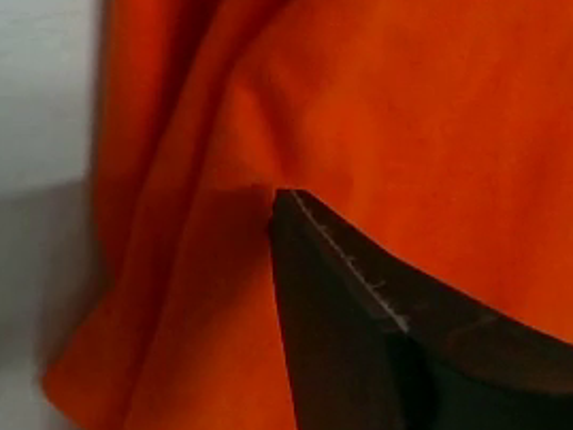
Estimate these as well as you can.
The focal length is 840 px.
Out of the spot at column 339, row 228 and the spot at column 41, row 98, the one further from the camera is the spot at column 41, row 98.
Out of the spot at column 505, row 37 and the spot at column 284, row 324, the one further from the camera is the spot at column 505, row 37.
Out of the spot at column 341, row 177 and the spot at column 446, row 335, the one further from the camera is the spot at column 341, row 177.
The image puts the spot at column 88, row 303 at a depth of 17.5 cm.
